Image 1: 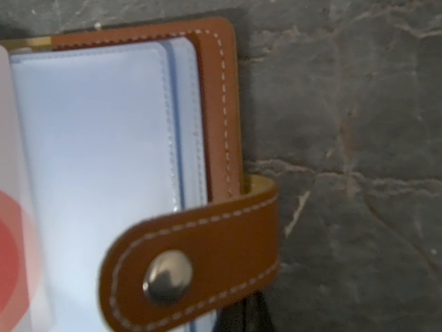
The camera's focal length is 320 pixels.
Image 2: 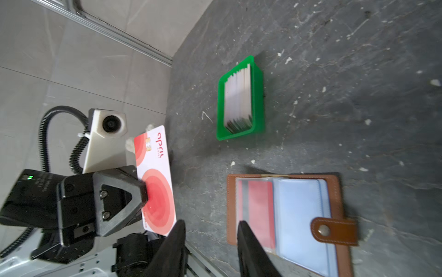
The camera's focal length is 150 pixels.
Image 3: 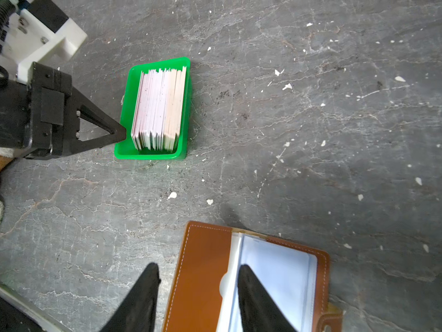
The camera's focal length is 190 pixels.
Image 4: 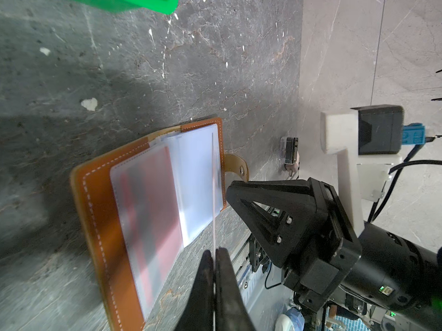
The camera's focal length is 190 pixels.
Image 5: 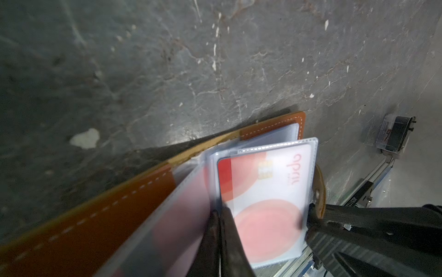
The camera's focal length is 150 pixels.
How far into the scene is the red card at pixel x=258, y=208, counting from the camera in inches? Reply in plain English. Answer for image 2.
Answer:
Along the camera's viewing axis, the red card at pixel x=258, y=208 is 9 in out.
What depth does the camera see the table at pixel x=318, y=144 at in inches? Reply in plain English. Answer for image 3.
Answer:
Relative to the camera, the table at pixel x=318, y=144 sits at a depth of 9 in.
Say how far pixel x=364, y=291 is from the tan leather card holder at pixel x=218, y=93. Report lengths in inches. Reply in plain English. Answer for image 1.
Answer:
Going straight from pixel x=364, y=291 to the tan leather card holder at pixel x=218, y=93 covers 3 in.
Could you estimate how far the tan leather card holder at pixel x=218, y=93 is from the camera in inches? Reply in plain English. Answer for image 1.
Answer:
The photo places the tan leather card holder at pixel x=218, y=93 at a depth of 3 in.
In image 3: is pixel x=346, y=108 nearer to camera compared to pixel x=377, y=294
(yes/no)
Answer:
no
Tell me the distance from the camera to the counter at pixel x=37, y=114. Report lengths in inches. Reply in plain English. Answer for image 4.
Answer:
The estimated depth of the counter at pixel x=37, y=114 from the camera is 3 in.
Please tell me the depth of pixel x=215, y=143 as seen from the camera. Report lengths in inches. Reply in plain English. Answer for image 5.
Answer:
The depth of pixel x=215, y=143 is 3 in.
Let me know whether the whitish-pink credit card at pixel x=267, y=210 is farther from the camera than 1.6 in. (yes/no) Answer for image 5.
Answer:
yes
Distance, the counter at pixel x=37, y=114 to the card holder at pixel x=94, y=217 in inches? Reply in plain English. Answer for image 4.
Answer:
Measured in 3D, the distance from the counter at pixel x=37, y=114 to the card holder at pixel x=94, y=217 is 2 in.
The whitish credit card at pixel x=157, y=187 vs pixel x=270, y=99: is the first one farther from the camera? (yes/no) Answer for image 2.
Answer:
no
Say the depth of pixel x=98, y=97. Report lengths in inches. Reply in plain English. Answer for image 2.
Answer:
Pixel x=98, y=97 sits 26 in from the camera.
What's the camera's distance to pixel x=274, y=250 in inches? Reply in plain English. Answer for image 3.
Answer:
Relative to the camera, pixel x=274, y=250 sits at a depth of 8 in.
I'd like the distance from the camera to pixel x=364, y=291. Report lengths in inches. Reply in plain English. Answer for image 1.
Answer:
Pixel x=364, y=291 has a depth from the camera of 4 in.
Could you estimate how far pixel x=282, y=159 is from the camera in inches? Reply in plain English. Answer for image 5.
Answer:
Seen from the camera, pixel x=282, y=159 lies at a depth of 3 in.
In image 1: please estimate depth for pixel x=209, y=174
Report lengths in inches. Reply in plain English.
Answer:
The camera depth at pixel x=209, y=174 is 4 in.
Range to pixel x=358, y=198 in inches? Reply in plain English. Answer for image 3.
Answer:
The camera's distance to pixel x=358, y=198 comes out to 8 in.
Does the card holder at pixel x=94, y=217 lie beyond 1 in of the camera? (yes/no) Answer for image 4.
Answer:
yes
